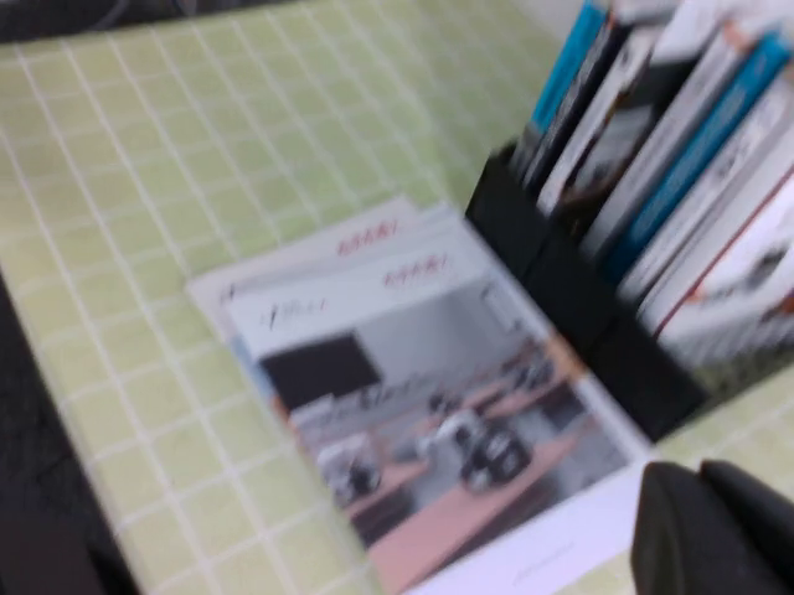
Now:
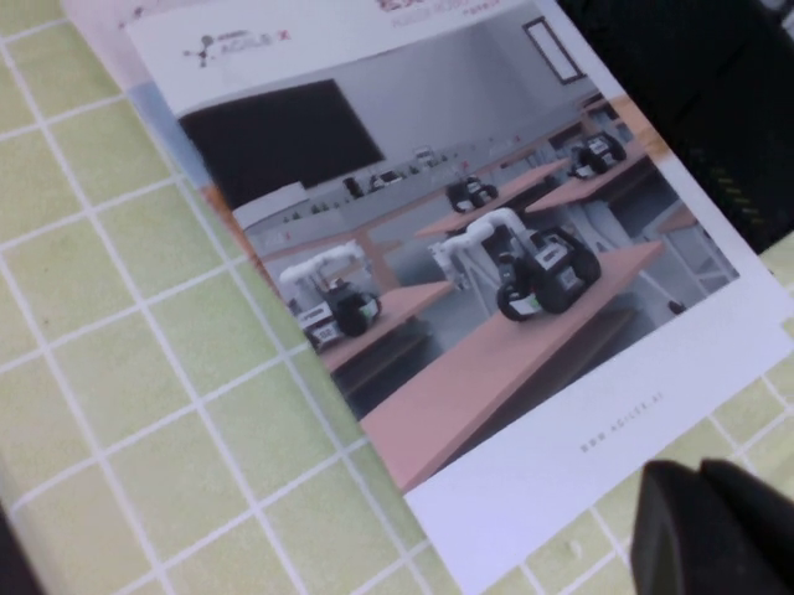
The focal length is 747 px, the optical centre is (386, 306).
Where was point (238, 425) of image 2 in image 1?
[293, 550]
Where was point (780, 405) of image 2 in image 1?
hidden
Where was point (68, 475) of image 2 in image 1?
[188, 576]
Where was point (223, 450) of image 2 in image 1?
[283, 566]
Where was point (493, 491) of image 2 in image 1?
out of view
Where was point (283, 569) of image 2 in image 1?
out of view
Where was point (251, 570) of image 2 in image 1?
out of view
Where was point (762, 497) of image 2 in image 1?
on the gripper
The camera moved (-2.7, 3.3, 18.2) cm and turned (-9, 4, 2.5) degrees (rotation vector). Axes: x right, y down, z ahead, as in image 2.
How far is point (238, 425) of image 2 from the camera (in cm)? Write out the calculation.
Match in image 1: (293, 550)
Lens distortion: small
With the camera's turn undone = (293, 550) rotated by (9, -4, -2.5) degrees = (252, 432)
Shift in x = 252 - 238 = 14 px
Pixels from centre = 252 - 386 = -134 px
Depth = (focal length * move right - pixels from centre * move ahead) / shift = (747 * (-2.7) - (-134) * 18.2) / 14 = (-2016.9 - (-2438.8)) / 14 = 421.9 / 14 = 30.1 cm
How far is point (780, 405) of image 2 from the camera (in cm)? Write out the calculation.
Match in image 1: hidden, so can't triangulate
Depth: about 36.2 cm
